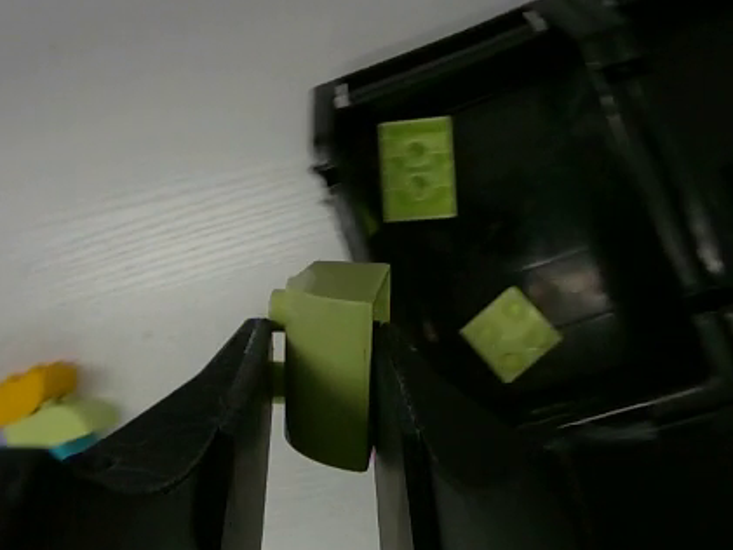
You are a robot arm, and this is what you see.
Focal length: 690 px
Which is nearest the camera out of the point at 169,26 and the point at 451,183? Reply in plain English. The point at 451,183, I think.
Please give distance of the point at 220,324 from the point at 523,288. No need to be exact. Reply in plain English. Around 155 mm.
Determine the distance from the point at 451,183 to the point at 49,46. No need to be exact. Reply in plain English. approx 250 mm
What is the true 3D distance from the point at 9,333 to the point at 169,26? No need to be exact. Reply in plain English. ~196 mm
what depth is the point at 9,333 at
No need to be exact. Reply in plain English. 379 mm, roughly.
